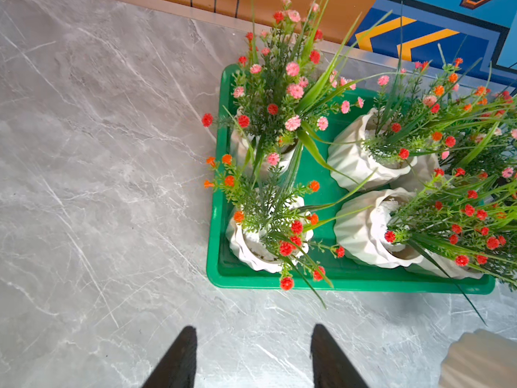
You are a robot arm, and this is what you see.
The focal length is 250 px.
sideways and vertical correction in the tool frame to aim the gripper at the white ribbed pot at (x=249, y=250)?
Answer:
left by 0.007 m / down by 0.069 m
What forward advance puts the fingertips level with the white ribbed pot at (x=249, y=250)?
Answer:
0.139 m
